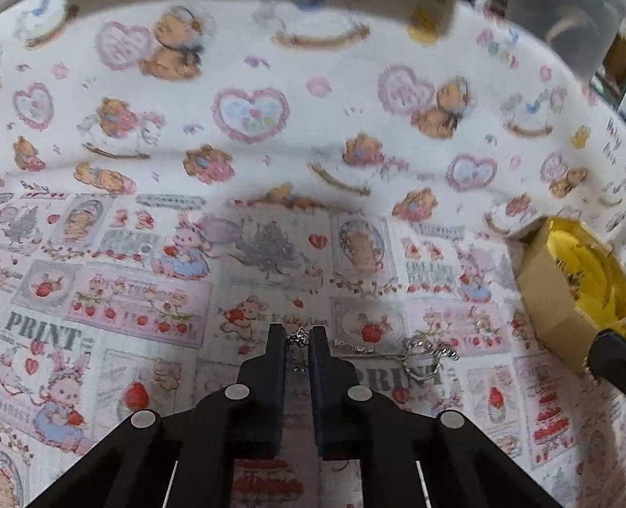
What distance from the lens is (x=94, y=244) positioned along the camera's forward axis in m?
0.137

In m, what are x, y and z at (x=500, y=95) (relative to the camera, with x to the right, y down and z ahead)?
(0.100, -0.082, 0.120)

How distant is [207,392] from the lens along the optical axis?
10.9cm

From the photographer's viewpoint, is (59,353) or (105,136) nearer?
(59,353)

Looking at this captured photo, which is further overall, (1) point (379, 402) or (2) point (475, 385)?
(2) point (475, 385)

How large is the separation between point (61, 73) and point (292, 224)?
0.158m

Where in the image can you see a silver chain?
(374, 351)

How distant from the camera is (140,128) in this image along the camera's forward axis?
12.8cm

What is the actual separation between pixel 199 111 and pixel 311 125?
0.055m

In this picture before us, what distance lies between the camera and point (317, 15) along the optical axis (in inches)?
3.71

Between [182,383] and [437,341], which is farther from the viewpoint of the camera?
[437,341]

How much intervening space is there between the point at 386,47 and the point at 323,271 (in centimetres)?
11.5

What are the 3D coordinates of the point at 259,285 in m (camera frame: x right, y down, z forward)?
(-0.026, 0.015, 0.147)

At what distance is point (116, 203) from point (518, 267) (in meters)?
0.288

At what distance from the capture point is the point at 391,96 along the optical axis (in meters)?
0.126

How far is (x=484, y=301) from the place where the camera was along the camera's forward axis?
0.170 meters

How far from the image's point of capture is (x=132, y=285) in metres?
0.128

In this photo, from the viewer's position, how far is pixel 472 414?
0.400ft
